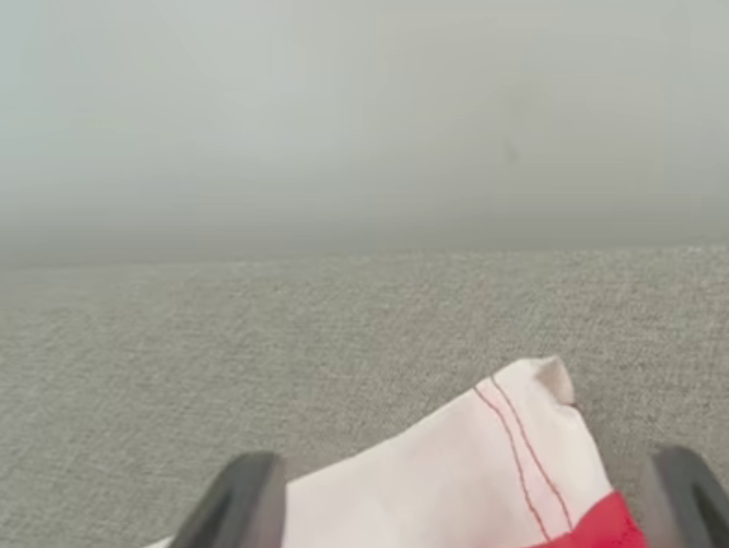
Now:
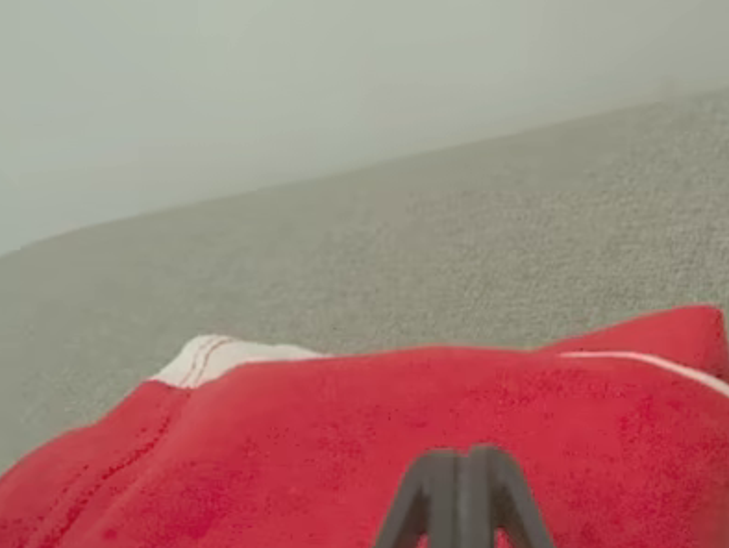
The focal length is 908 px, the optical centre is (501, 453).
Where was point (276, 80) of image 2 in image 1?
[3, 104]
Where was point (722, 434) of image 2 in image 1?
moved
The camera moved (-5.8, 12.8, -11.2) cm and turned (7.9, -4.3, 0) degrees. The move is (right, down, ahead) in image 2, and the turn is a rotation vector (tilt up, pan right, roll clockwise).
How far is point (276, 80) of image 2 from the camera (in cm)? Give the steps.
In image 1: (3, 104)
Lens distortion: too large to triangulate
Depth by eye ≈ 55.5 cm
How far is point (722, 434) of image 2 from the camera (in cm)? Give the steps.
In image 1: it moved, so can't triangulate
Depth by eye ≈ 14.4 cm
